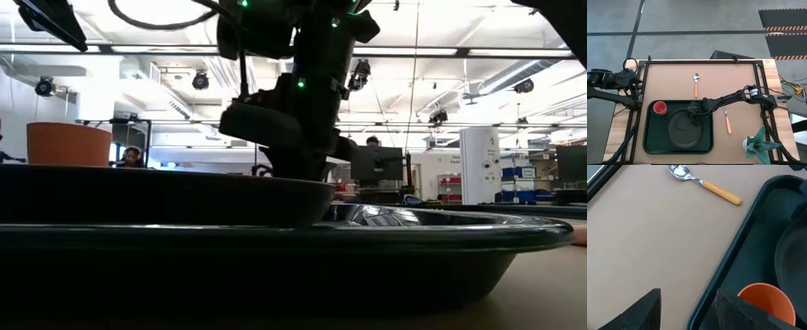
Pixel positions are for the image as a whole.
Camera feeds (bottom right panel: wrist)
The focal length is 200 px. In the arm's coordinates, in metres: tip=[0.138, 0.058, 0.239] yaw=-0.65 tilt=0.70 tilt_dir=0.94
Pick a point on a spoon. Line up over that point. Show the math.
Spoon: at (720, 192)
Where the gripper would land: (679, 323)
Gap right in the picture ≈ 0.095 m
Gap up in the picture ≈ 0.272 m
Picture right, in the arm's axes = (cos(yaw), sin(yaw)) = (cos(-0.65), sin(-0.65)) = (0.796, -0.605)
Picture up, in the arm's axes = (-sin(yaw), cos(yaw)) = (0.605, 0.796)
Move = gap right × picture right + gap up × picture up = 0.095 × (0.796, -0.605) + 0.272 × (0.605, 0.796) = (0.240, 0.159) m
Goal = tip + move = (0.138, 0.058) + (0.240, 0.159) = (0.378, 0.217) m
Distance to move = √(0.240² + 0.159²) = 0.288 m
Lined up already (within 0.02 m)? 0.288 ≥ 0.02, so no
